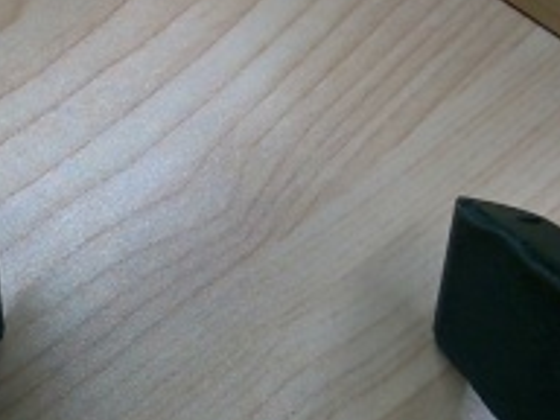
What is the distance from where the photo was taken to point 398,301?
10.9cm

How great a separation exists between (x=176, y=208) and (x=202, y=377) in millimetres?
31

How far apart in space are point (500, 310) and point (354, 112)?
56mm

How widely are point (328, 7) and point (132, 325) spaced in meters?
0.081

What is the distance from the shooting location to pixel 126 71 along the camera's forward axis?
124 mm

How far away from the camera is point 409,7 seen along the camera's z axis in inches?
5.63

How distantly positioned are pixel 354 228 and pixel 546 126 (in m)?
0.046

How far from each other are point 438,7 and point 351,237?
60 millimetres

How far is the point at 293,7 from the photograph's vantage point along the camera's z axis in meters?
0.139

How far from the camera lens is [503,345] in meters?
0.082

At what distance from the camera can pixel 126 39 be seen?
0.128 metres

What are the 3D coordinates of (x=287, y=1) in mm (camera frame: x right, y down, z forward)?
(1, -44, 139)

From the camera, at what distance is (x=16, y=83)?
0.119 metres

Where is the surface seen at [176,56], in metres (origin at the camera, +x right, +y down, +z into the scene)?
(-0.021, -0.031, 0.128)

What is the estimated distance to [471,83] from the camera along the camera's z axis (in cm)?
13.5

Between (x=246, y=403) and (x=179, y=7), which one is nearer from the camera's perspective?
(x=246, y=403)

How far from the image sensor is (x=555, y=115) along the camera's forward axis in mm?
134

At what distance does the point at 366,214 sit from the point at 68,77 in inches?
2.47

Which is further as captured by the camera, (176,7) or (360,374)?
(176,7)

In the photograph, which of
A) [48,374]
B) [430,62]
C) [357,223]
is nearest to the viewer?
[48,374]

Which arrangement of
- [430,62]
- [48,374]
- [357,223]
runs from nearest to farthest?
[48,374]
[357,223]
[430,62]

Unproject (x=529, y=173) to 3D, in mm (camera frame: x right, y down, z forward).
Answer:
(45, -6, 126)
